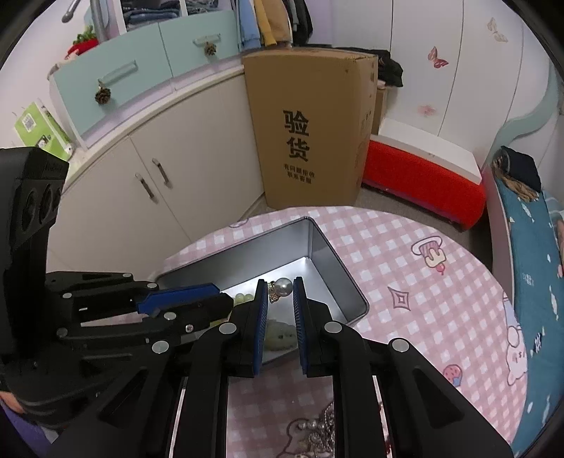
(1) Given the spot at [344, 415] and the white lid at [431, 149], return the one farther from the camera. Reply in plain English.
Solution: Looks like the white lid at [431, 149].
(2) What distance is the spot at [236, 127] from the camera at? A rough figure will do. Reply in plain English.
Solution: Its depth is about 80 cm.
(3) Which object has the greater depth, the spot at [407, 356] or the pearl earring at [284, 285]? Reply in plain English.
Solution: The more distant is the pearl earring at [284, 285].
(4) Camera-wise, the spot at [449, 284] or the spot at [451, 164], which is closer? Reply in plain English.
Solution: The spot at [449, 284] is nearer the lens.
(5) What depth would a depth sensor at the camera report for the spot at [276, 350]? A rough figure will do. Reply in plain English.
Solution: It's about 18 cm away.
